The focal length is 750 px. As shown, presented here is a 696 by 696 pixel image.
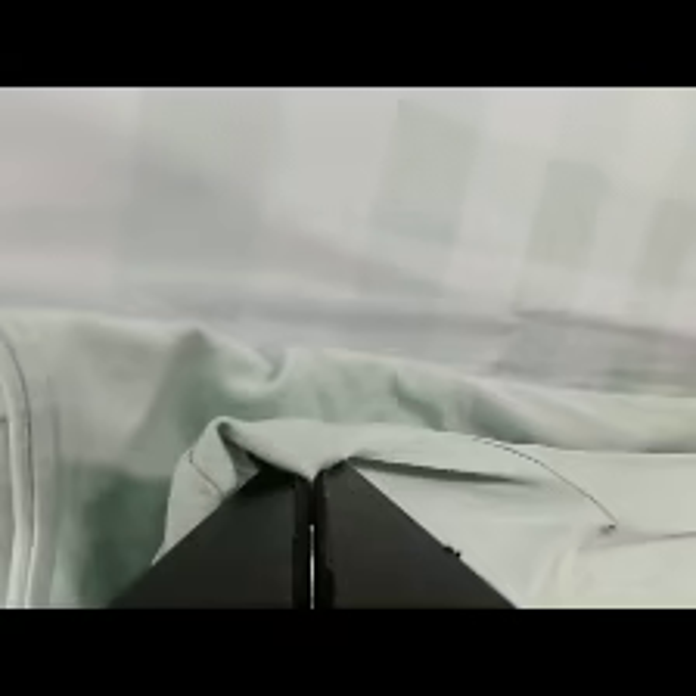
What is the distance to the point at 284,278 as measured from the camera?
22.5 centimetres

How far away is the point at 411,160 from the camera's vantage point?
23.7 cm

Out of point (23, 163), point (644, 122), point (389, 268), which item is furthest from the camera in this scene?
point (644, 122)

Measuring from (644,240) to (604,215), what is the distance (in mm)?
34

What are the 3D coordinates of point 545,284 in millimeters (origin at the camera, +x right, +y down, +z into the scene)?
(87, -30, 294)

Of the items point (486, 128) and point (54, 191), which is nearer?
point (54, 191)

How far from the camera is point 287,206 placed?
0.22 meters

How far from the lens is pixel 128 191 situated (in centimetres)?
18.9

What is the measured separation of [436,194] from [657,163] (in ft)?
0.40

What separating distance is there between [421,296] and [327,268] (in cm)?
4.1

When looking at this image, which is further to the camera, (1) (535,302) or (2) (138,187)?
(1) (535,302)

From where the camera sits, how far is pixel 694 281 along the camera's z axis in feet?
1.17

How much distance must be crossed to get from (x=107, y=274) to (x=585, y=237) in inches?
7.63

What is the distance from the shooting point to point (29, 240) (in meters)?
0.18

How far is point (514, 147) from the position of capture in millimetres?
261

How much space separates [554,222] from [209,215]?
0.476 feet

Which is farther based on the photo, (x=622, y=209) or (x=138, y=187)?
(x=622, y=209)

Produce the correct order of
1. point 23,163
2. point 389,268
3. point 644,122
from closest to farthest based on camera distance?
point 23,163 < point 389,268 < point 644,122

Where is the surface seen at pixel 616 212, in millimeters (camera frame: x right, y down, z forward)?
(119, -60, 305)

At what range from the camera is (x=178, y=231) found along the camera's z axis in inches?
7.90

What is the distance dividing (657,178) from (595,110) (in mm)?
53

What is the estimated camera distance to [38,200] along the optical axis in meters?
0.18

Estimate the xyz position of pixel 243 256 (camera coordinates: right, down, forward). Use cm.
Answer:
(-2.3, -3.0, 21.5)
